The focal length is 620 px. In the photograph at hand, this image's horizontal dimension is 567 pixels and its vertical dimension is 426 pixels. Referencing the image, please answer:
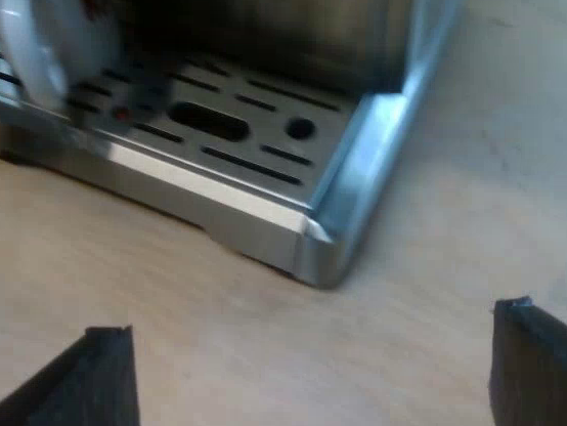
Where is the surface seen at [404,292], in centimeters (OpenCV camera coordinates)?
(7.7, 5.1, 39.7)

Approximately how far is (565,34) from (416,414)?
0.359 metres

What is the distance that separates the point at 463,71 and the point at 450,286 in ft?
0.653

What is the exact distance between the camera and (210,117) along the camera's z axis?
0.412 metres

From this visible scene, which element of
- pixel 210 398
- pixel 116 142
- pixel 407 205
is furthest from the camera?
pixel 407 205

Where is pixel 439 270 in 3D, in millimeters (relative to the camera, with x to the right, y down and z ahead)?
(102, 38, 405)

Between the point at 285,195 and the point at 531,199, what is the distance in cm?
18.6

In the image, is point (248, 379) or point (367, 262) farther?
point (367, 262)

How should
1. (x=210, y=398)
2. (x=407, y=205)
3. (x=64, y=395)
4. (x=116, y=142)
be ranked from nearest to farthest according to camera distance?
(x=64, y=395), (x=210, y=398), (x=116, y=142), (x=407, y=205)

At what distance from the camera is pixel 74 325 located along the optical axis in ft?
1.266

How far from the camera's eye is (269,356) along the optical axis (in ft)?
1.225

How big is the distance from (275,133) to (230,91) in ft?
0.157

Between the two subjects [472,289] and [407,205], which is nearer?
[472,289]

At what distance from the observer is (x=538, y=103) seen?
48.7cm

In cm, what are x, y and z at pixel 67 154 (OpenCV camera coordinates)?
(-13.9, -3.8, 40.9)

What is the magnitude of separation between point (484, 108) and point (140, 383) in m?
0.322

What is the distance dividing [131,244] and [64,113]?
9.4cm

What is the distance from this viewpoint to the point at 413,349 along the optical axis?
37.5cm

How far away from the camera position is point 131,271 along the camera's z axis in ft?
1.332

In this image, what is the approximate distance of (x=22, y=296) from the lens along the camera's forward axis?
15.65 inches

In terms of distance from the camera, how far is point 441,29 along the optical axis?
1.527 ft

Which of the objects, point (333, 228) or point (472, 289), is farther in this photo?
point (472, 289)

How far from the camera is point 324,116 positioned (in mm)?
405
